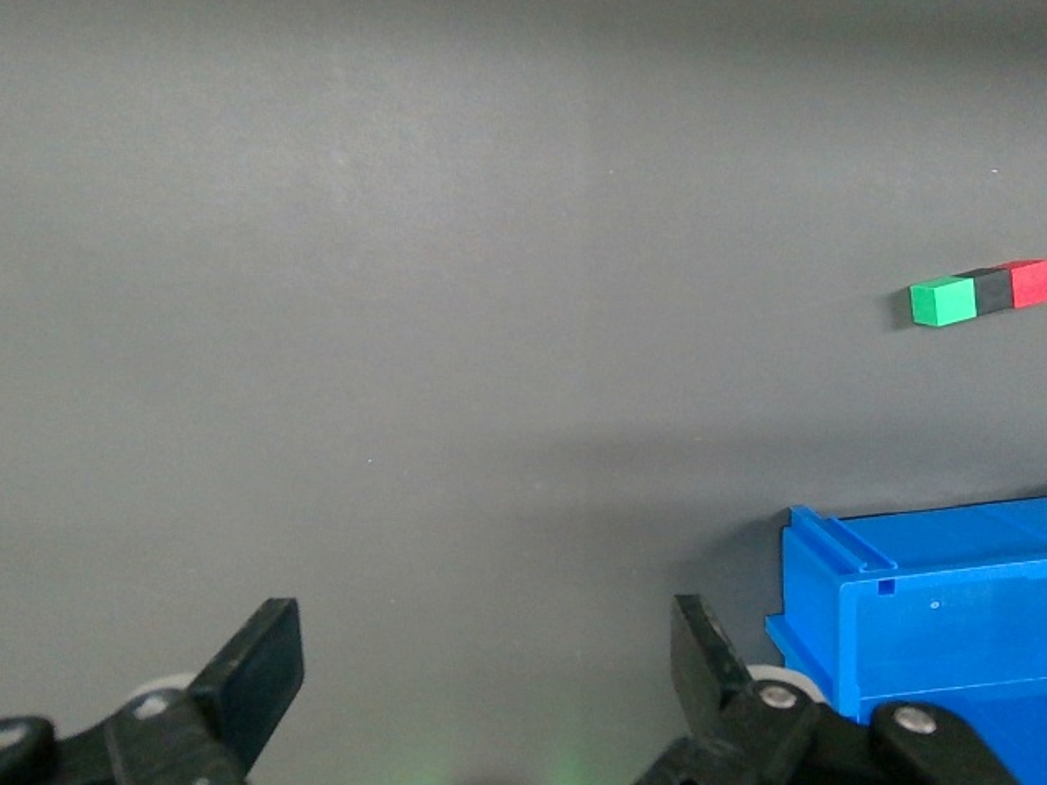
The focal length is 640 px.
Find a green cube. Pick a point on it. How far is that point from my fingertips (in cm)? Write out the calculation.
Where the fingertips would meet: at (488, 639), depth ≈ 16.4 cm
Green cube: at (943, 301), depth ≈ 54.5 cm
Forward = object depth - fingertip depth = 54.5 - 16.4 = 38.1 cm
Right of the fingertips ≈ 37.0 cm
Down from the fingertips ≈ -14.7 cm
Straight-line distance = √(forward² + right² + down²) = √(38.1² + 37.0² + (-14.7)²) = 55.1 cm
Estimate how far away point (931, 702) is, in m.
0.662
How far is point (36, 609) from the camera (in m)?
0.612
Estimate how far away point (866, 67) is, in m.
0.537
